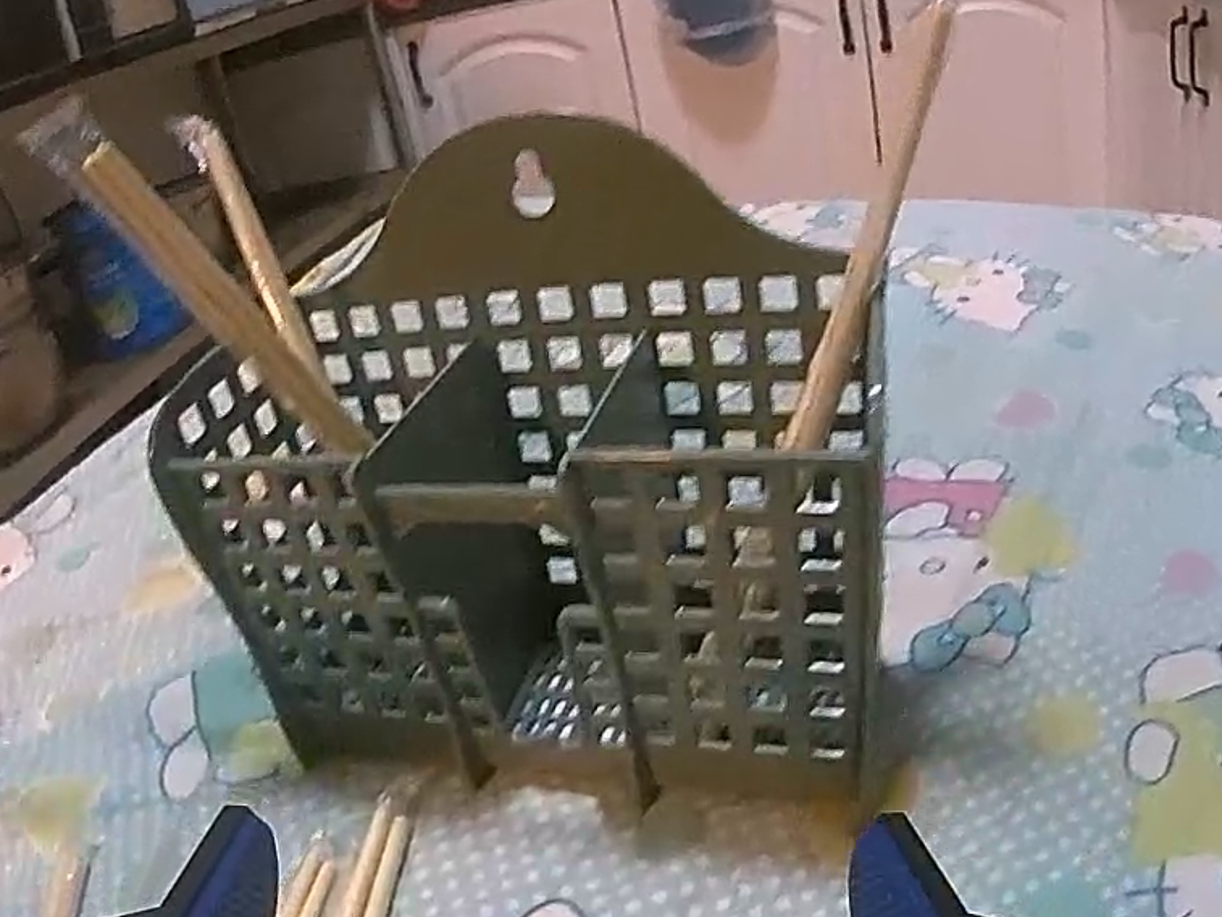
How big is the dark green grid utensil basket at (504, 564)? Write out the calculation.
Actual span: about 17.2 cm
Opposite edges: (512, 769), (520, 118)
Apparent span = sqrt((520 - 512)^2 + (769 - 118)^2) = 651 px
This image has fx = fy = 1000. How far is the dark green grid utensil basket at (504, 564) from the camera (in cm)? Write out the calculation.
Depth = focal length * actual span / apparent span = 1000 * 17.2 / 651 = 26.4 cm
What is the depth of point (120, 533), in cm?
44.1
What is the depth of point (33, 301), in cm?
92.7
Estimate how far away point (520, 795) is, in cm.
27.0
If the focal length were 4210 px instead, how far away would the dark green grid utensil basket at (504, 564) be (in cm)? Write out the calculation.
Depth = focal length * actual span / apparent span = 4210 * 17.2 / 651 = 111.2 cm
